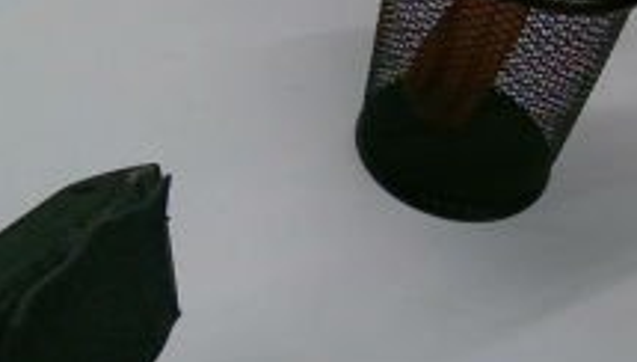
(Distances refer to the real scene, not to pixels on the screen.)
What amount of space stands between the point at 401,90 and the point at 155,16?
144 mm

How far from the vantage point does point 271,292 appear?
0.213 meters

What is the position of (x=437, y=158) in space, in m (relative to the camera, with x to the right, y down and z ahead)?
(0.042, -0.008, 0.226)

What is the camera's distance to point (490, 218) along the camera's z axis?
0.241 meters

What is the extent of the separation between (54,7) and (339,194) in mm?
161

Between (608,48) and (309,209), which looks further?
(309,209)

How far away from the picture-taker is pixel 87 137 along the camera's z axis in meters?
0.254

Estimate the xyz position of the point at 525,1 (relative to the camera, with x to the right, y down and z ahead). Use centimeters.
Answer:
(5.7, -4.9, 17.0)

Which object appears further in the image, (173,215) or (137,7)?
(137,7)

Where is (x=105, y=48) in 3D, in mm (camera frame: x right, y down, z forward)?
(-88, -56, 293)

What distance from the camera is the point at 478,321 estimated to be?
0.210 meters

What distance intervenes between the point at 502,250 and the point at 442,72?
0.074 m

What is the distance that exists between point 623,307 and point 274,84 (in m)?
0.170

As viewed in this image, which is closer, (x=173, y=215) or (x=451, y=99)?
(x=451, y=99)

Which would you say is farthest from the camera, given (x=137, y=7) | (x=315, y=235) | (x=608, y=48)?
(x=137, y=7)

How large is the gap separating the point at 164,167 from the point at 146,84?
0.049m

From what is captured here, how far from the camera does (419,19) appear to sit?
19.9 centimetres

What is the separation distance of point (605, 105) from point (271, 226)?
17.9 centimetres

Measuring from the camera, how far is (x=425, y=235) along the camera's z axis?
23.4 centimetres

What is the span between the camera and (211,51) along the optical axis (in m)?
0.299

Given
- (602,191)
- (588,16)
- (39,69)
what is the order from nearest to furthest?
(588,16) < (602,191) < (39,69)

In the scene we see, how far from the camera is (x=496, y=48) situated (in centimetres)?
18.7

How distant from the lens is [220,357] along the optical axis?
196 mm
